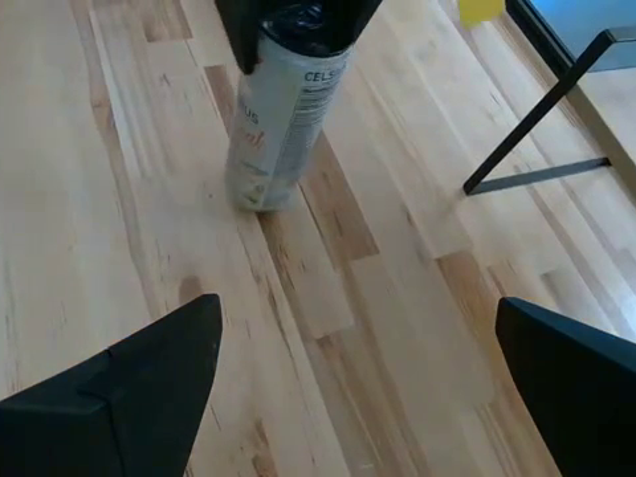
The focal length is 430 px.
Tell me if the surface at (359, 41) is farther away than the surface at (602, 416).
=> Yep
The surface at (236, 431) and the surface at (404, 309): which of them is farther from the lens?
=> surface at (404, 309)
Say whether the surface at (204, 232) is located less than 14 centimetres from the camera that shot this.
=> Nope
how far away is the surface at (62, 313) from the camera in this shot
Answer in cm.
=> 29.4
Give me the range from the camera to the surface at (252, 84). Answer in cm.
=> 24.5
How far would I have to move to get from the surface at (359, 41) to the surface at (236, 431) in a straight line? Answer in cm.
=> 40.8
